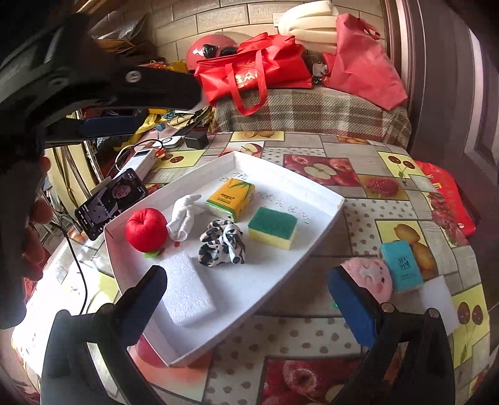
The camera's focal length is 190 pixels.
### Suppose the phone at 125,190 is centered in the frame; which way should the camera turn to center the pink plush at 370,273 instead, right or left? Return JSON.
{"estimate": "right"}

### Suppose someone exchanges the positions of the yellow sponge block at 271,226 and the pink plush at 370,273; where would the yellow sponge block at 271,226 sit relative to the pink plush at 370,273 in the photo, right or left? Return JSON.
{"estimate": "right"}

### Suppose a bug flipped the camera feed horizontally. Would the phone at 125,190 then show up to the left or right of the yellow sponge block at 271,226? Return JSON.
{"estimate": "right"}

